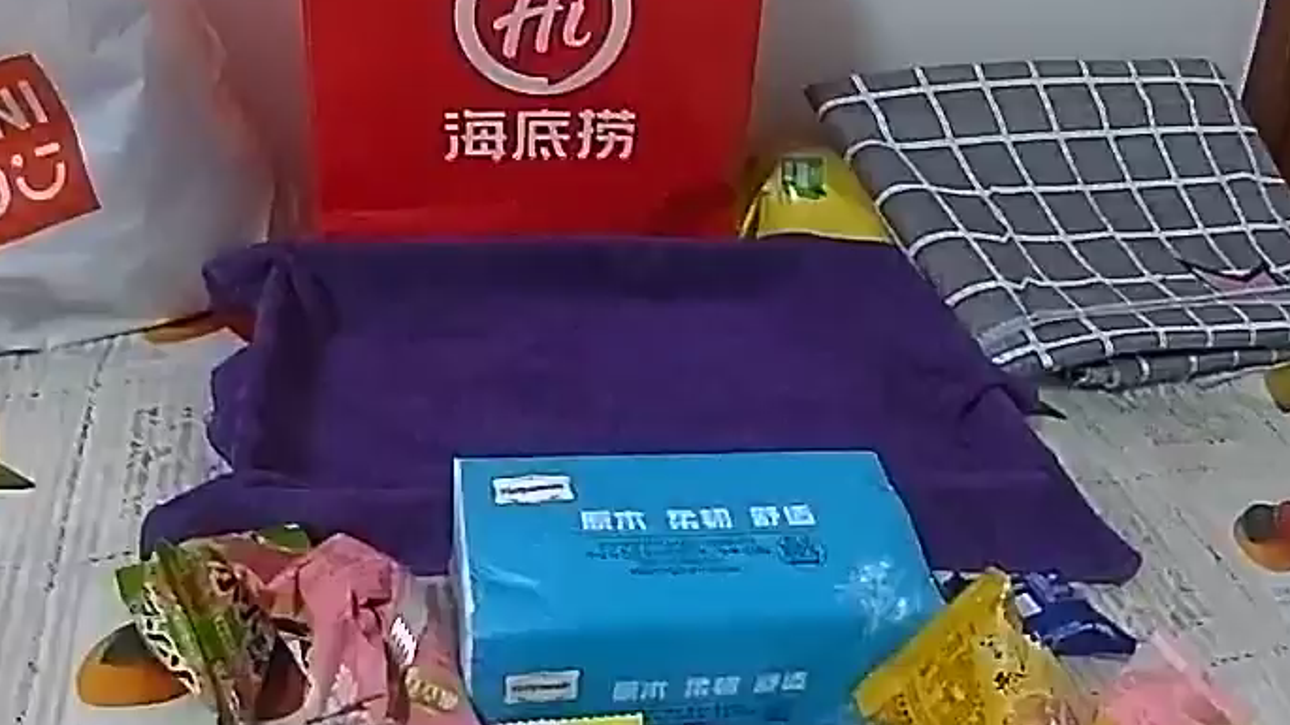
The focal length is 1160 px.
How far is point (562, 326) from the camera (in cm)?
58.3
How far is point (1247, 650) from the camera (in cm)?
41.2
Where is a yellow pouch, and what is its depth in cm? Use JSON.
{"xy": [972, 688], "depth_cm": 32.5}
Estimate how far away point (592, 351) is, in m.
0.567
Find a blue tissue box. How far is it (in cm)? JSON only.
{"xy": [667, 586], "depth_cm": 35.4}
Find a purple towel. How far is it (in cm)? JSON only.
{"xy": [385, 364], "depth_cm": 55.0}
